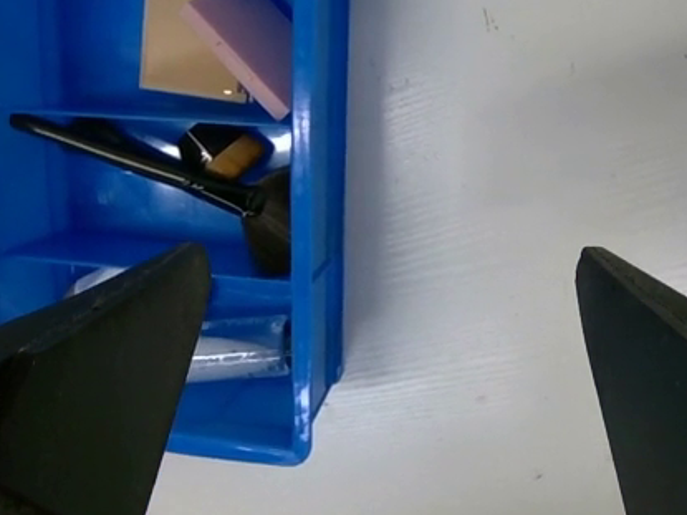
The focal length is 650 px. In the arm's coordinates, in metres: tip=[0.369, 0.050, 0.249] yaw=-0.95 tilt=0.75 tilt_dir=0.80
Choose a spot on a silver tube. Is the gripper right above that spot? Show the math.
Silver tube: at (229, 356)
Going straight down, the gripper lands at: (474, 155)
Gap right in the image ≈ -0.138 m
Gap up in the image ≈ -0.115 m
Image right, in the arm's axes = (cos(yaw), sin(yaw)) = (cos(-0.95), sin(-0.95)) = (0.582, -0.813)
Image up, in the arm's axes = (-sin(yaw), cos(yaw)) = (0.813, 0.582)
Move = gap right × image right + gap up × image up = -0.138 × (0.582, -0.813) + (-0.115) × (0.813, 0.582) = (-0.174, 0.045) m
Target = tip + move = (0.369, 0.050) + (-0.174, 0.045) = (0.195, 0.095) m
Distance to move = √((-0.174)² + 0.045²) = 0.180 m
Lined up (within 0.02 m)? 0.180 ≥ 0.02, so no
